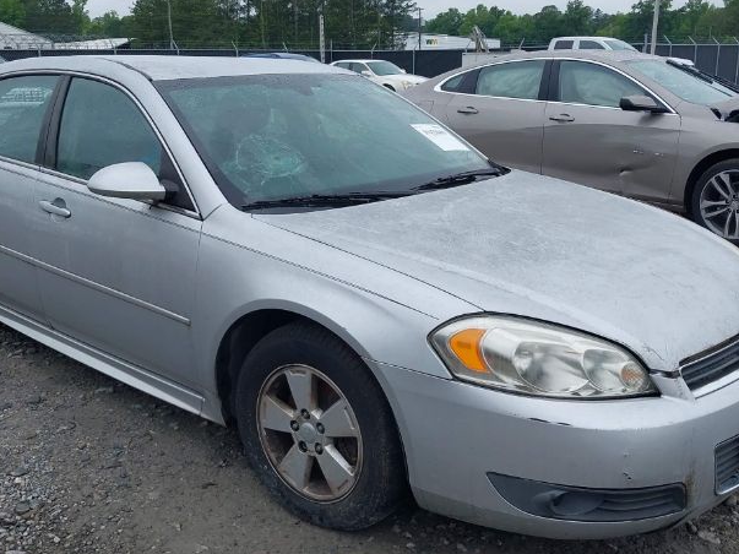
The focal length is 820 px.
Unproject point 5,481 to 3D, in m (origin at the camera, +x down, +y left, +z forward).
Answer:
(0.77, 1.38, 3.11)

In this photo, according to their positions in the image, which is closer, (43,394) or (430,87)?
(43,394)

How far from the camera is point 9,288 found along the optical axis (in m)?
3.92

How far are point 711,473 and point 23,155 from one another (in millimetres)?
3141

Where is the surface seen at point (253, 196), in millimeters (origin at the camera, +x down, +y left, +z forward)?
(-292, 423, 2983)

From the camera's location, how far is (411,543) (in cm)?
270

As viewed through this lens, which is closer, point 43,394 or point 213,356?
point 213,356

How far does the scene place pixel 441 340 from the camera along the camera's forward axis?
7.63ft

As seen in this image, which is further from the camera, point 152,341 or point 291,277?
point 152,341

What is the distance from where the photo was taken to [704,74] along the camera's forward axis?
7.73 m

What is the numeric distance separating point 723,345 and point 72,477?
7.74ft

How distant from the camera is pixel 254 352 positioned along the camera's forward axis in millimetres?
2775

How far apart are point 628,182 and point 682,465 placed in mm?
4929

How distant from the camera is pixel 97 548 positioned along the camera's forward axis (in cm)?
270

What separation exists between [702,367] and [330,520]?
4.12 feet

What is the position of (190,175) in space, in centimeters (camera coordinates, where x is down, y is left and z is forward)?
(-37, 66, 302)

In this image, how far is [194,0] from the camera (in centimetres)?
6813

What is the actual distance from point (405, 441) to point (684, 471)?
0.78m

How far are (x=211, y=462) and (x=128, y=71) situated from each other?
165cm

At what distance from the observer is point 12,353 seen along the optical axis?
14.2ft

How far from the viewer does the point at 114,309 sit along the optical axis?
10.8 feet

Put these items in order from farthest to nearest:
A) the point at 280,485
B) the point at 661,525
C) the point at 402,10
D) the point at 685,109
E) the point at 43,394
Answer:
the point at 402,10 → the point at 685,109 → the point at 43,394 → the point at 280,485 → the point at 661,525

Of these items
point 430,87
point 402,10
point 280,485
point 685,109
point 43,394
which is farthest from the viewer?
point 402,10
